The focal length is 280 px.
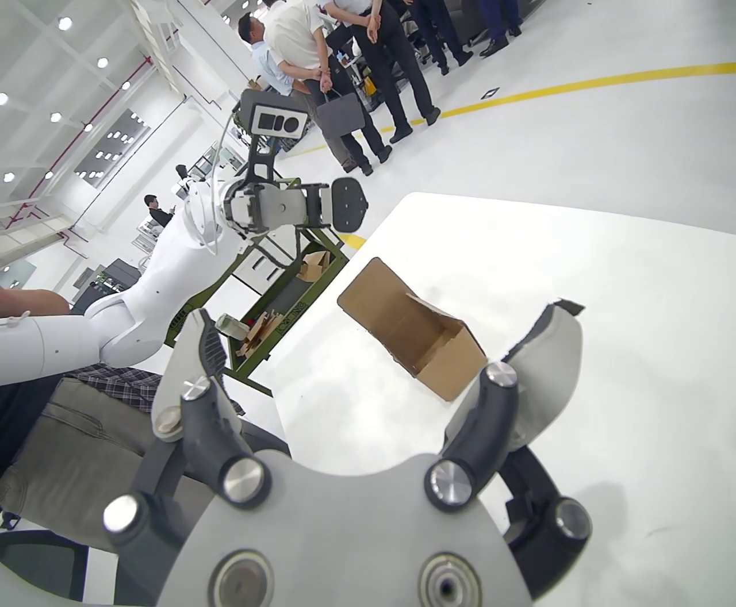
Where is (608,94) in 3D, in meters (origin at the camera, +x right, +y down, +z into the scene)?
(1.255, -0.980, 1.279)

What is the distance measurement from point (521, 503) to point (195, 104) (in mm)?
6553

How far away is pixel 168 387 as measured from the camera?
85mm

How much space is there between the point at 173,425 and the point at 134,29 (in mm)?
6802

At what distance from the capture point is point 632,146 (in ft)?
3.440

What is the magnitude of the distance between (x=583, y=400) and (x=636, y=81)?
1.855 meters

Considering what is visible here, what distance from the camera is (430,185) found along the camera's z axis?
5.960 feet

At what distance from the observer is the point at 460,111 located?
217.5 cm

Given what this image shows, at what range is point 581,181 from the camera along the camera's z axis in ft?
3.679

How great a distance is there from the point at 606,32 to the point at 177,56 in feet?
19.842

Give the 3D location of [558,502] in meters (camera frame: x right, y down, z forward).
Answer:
(0.052, 0.058, 0.067)

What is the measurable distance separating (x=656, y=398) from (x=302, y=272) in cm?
114.5

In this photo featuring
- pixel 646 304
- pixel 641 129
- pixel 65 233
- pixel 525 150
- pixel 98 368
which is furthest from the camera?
pixel 65 233

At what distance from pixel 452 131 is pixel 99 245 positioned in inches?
231.60

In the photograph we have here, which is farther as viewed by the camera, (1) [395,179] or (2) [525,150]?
(1) [395,179]

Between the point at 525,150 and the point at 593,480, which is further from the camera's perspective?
the point at 525,150

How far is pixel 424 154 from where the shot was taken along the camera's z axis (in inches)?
83.89

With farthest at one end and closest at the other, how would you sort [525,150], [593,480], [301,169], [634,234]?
[301,169] > [525,150] > [634,234] > [593,480]

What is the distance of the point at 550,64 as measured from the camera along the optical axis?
69.17 inches

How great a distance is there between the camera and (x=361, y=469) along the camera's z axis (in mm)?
380

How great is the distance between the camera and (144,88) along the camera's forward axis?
455.6 centimetres

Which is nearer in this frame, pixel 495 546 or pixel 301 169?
pixel 495 546

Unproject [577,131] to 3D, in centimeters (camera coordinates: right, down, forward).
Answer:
(105.7, -76.5, 127.9)
